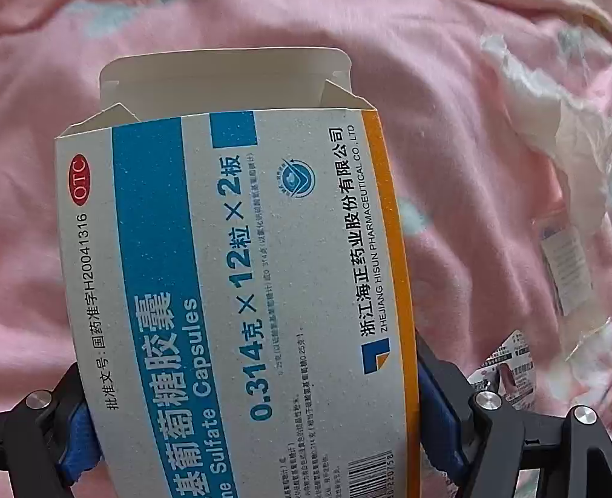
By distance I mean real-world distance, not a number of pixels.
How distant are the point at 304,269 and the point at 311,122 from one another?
33 mm

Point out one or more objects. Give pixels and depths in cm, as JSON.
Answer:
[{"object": "medicine box", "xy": [241, 323], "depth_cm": 7.5}]

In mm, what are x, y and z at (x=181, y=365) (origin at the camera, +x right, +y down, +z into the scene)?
(-25, 25, 71)

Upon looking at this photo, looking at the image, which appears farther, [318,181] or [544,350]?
[544,350]

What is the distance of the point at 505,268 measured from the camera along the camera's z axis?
0.14m

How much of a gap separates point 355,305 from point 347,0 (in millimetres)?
150

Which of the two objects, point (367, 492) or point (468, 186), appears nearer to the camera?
point (367, 492)

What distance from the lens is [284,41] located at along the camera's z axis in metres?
0.14

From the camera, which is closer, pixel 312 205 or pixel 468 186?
pixel 312 205

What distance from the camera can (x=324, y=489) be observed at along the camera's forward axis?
0.250 ft

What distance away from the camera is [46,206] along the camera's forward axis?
0.362ft

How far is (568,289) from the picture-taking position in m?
0.16

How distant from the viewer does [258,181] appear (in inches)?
3.05

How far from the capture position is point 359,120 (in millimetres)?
85

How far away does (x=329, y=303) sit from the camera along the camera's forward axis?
0.08m

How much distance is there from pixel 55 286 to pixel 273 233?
0.09 metres

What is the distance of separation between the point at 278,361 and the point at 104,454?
4.7 centimetres

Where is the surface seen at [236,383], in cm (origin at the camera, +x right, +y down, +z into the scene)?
(-1.4, 2.8, 7.4)
